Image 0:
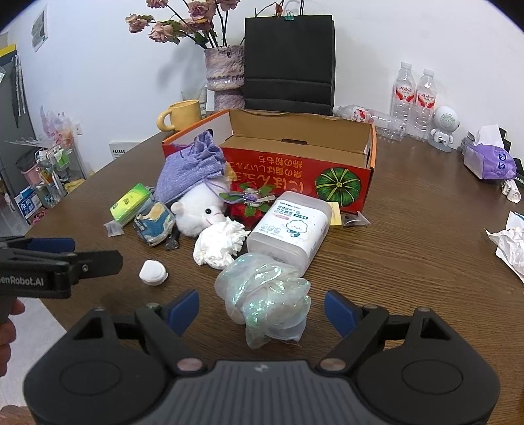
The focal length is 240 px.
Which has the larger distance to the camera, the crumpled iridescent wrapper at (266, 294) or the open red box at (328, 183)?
the open red box
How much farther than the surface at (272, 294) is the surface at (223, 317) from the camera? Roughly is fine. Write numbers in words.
four centimetres
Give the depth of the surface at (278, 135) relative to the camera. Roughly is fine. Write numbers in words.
fifty-one centimetres
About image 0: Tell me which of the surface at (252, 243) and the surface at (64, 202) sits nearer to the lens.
the surface at (252, 243)
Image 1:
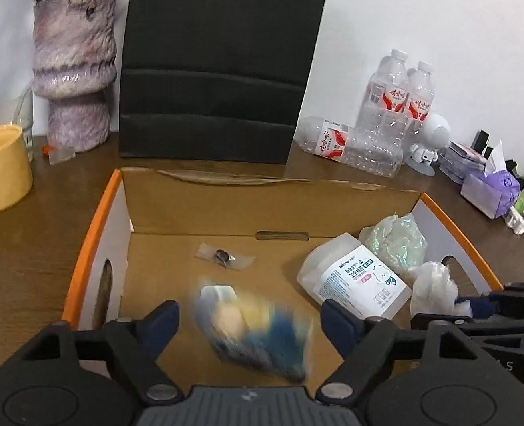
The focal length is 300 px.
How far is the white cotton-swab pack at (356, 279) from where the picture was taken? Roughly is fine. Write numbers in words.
twenty-two centimetres
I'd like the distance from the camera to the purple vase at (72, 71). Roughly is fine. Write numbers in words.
thirty-one centimetres
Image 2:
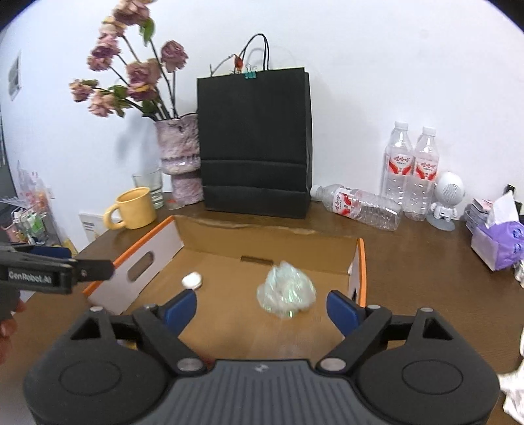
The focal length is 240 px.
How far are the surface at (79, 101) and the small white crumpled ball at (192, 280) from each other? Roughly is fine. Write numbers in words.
sixty-one centimetres
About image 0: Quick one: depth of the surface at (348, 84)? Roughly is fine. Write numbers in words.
sixty-one centimetres
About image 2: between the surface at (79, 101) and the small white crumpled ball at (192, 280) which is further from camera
the surface at (79, 101)
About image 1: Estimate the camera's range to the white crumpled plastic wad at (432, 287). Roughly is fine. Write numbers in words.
twenty-one centimetres
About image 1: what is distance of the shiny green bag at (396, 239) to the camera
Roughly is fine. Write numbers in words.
twenty-seven centimetres
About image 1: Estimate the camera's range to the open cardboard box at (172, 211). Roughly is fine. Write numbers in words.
twenty-seven centimetres
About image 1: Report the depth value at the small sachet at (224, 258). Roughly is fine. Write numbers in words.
twenty-seven centimetres
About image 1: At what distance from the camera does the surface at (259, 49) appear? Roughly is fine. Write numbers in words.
thirty-six centimetres
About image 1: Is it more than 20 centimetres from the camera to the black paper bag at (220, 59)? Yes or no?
yes
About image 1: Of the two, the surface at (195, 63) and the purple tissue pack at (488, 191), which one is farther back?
the purple tissue pack at (488, 191)
